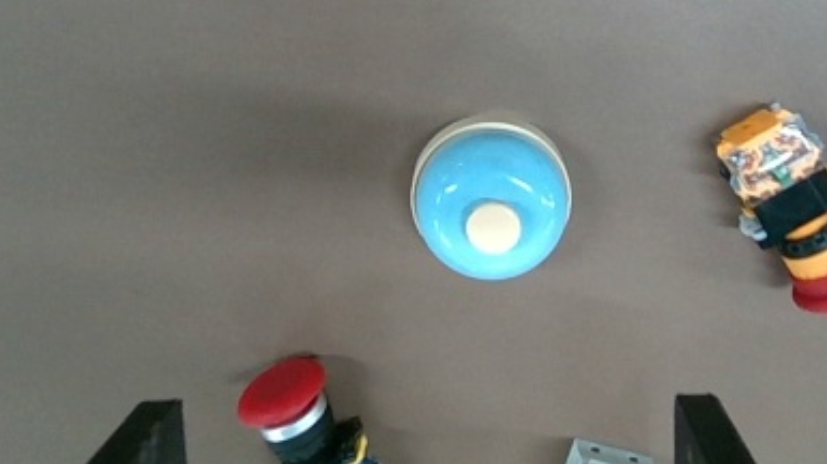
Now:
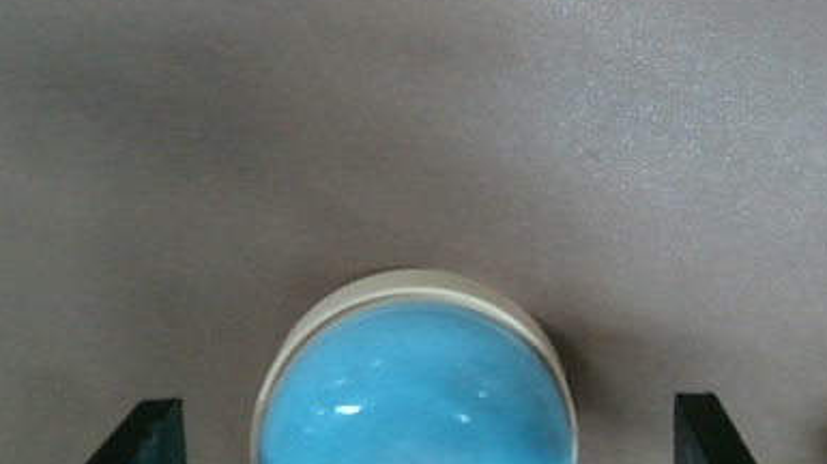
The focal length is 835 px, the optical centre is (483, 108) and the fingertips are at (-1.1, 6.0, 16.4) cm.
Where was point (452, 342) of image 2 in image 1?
[495, 145]
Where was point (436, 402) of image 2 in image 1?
[492, 173]
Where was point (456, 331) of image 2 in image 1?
[496, 140]
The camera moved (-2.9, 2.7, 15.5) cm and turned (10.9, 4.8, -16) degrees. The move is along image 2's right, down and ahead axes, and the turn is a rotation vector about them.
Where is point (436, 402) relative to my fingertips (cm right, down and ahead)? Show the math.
In image 1: (492, 173)
Lens distortion: small
Corrected for the turn = (492, 173) rotated by (-10.9, -4.8, 16) degrees = (380, 326)
Disparity in y = 326 - 402 = -76 px
Pixels from centre = 326 - 108 = 218 px
Depth = (focal length * move down - pixels from centre * move ahead) / disparity = (835 * 2.7 - 218 * 15.5) / (-76) = (2254.5 - 3379) / (-76) = -1124.5 / (-76) = 14.8 cm
Right of the camera = (x - centre x) * depth / focal length = (436 - 483) * 14.8 / 835 = -0.8 cm
Down from the camera = (y - centre y) * depth / focal length = (402 - 108) * 14.8 / 835 = 5.2 cm
Offset = (right, down, depth) - fingertips = (-0.8, 5.2, 14.8) - (-1.1, 6.0, 16.4) = (0.3, -0.8, -1.6) cm
Is that point where the fingertips would close? yes
